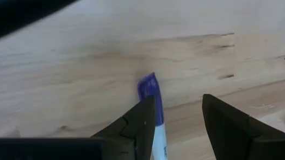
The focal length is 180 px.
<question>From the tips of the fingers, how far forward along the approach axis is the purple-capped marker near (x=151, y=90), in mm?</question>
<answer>17 millimeters</answer>
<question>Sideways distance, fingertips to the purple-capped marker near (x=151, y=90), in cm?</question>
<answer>Left 2 centimeters</answer>
